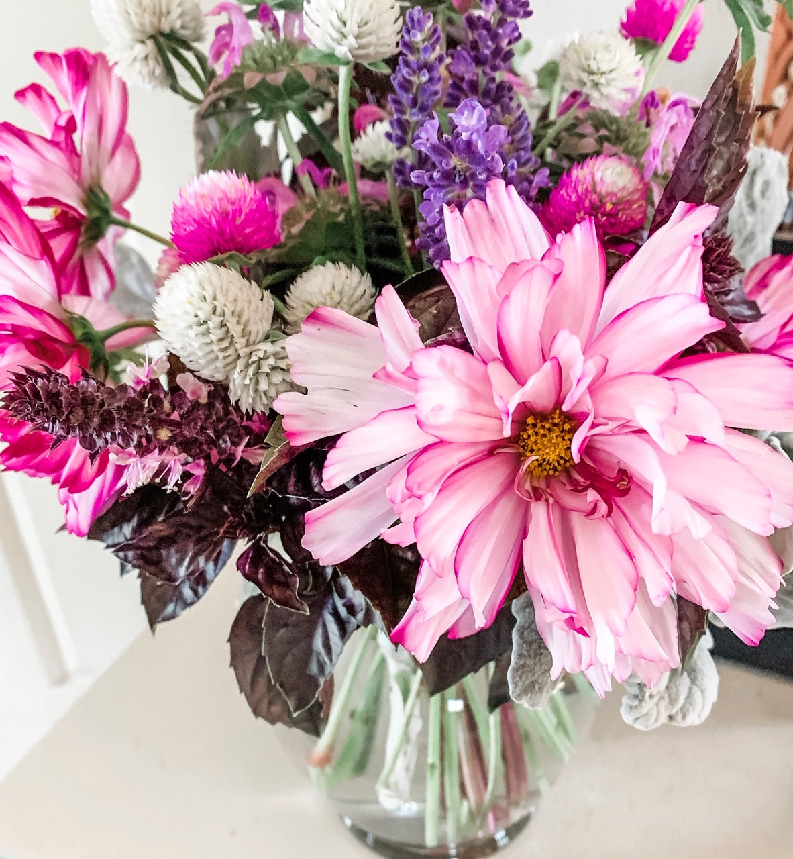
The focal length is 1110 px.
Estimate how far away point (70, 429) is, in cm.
23.9
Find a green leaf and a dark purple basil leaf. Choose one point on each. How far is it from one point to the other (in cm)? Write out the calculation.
Green leaf: pixel (274, 456), depth ~ 25.2 cm
Dark purple basil leaf: pixel (715, 146), depth ~ 24.5 cm
Gap in the image plane ~ 12.0 cm
Depth gap = 25.2 - 24.5 = 0.7 cm
Straight-line distance = sqrt(gap in the image plane**2 + depth gap**2) = sqrt(12.0**2 + 0.7**2) = 12.0 cm
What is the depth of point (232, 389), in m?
0.265
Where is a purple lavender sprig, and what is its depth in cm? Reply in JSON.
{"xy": [414, 83], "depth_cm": 26.6}
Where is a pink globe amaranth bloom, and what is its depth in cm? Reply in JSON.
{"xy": [223, 217], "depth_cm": 27.1}
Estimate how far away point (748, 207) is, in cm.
30.8
